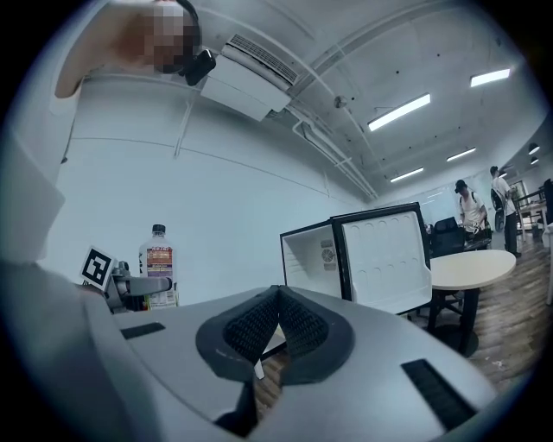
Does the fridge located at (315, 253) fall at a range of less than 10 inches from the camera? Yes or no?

no

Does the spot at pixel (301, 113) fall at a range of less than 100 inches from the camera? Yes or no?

yes

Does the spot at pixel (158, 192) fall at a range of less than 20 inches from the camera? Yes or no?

no

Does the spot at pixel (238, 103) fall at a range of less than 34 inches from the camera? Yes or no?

no

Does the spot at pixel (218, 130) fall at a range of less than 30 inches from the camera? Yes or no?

no

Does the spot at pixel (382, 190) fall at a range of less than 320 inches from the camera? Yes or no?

yes

